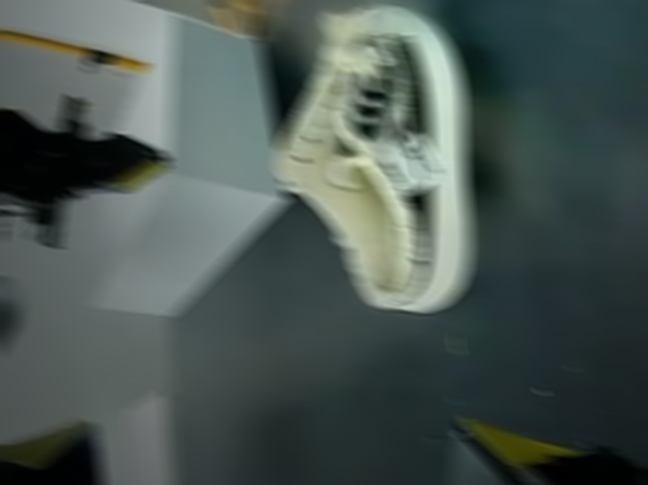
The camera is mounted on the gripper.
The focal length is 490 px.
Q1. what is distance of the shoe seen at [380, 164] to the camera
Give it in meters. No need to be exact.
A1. Around 0.30 meters

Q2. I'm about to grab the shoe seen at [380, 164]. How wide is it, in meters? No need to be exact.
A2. Around 0.14 meters

